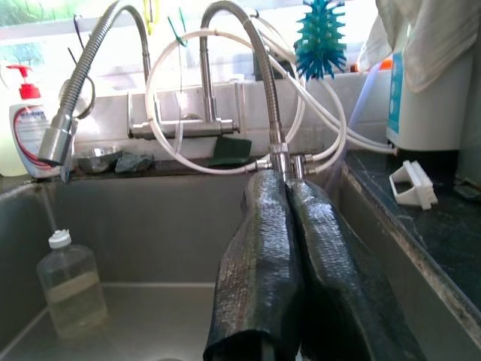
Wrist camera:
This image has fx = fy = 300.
length the smaller steel bowl please
In cm, please. Round it. Number only.
8

